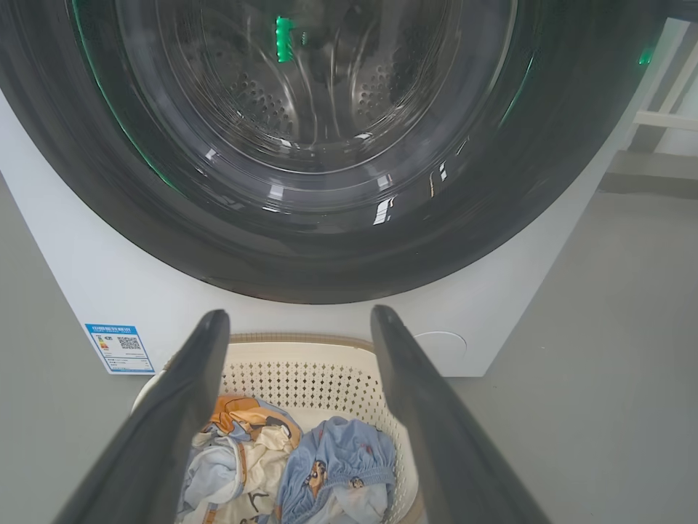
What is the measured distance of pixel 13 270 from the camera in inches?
25.62

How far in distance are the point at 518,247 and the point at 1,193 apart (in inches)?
47.00

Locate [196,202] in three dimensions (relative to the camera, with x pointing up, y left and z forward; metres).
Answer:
(0.054, 0.139, 0.315)

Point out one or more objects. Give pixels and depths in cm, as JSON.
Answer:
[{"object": "glossy black washing machine door", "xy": [310, 248], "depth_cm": 35.0}, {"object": "clothes", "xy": [340, 458], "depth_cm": 40.3}]

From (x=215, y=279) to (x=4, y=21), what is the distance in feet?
0.841

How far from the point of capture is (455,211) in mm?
337

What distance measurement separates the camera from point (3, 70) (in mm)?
220

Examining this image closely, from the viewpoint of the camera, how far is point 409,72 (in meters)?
0.325

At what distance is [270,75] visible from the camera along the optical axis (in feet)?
1.057

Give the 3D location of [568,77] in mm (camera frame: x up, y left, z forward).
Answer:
(135, -160, 274)

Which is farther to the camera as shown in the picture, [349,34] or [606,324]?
[606,324]

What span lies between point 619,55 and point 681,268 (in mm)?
947

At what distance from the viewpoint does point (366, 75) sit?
32.9 cm

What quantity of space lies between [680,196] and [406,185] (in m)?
1.458

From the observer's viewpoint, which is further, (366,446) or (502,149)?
(366,446)

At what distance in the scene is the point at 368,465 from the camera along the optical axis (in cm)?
39.2

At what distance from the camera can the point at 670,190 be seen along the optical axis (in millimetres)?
1309

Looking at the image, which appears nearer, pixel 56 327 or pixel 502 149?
pixel 502 149
